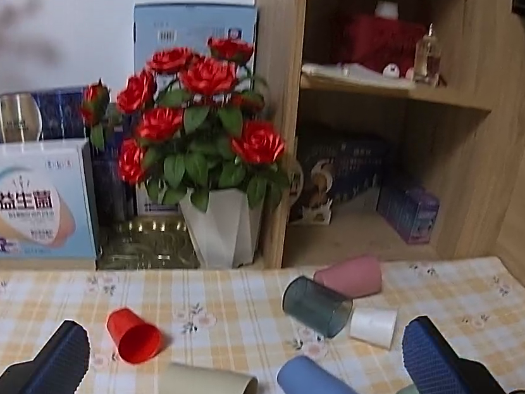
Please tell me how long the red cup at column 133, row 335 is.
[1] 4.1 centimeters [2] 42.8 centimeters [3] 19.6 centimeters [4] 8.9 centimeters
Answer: 4
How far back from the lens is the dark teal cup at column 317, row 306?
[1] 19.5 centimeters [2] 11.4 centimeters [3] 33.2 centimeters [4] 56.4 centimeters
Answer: 4
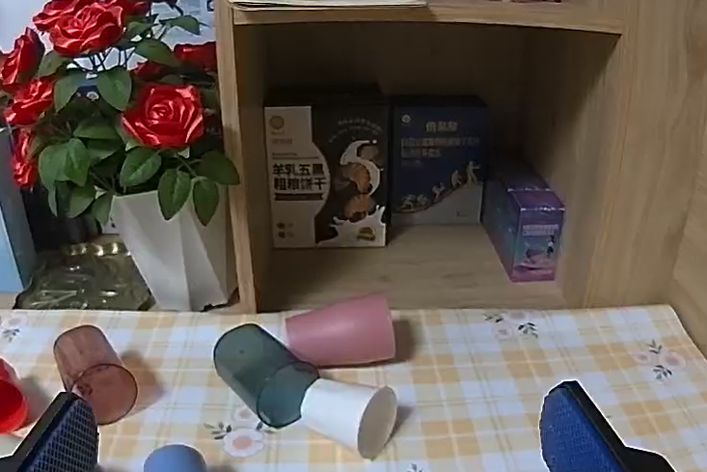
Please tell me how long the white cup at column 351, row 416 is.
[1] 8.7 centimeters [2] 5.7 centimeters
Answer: 1
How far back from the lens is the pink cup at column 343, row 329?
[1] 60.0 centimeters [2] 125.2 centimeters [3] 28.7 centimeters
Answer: 1
